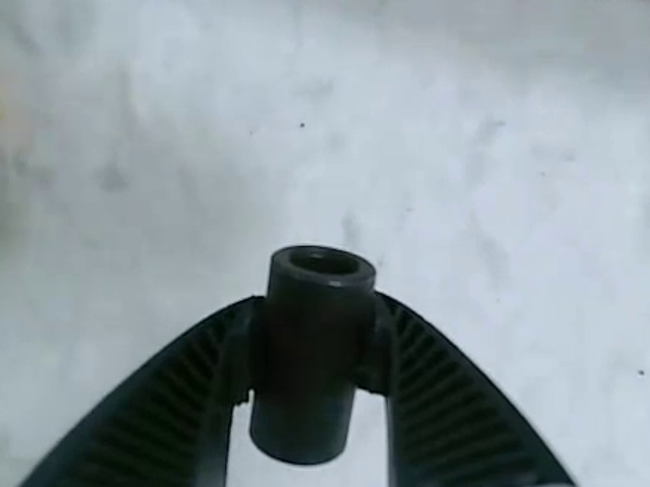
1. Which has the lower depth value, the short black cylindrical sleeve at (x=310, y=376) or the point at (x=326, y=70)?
The short black cylindrical sleeve at (x=310, y=376)
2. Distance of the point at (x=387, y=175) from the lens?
17.3 centimeters
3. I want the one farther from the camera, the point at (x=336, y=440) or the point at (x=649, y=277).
The point at (x=649, y=277)
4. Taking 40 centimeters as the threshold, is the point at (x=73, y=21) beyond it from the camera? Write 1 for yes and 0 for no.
0
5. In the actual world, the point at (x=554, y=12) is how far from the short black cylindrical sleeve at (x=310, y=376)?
11.7 centimeters
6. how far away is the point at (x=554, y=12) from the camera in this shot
17.2 centimeters
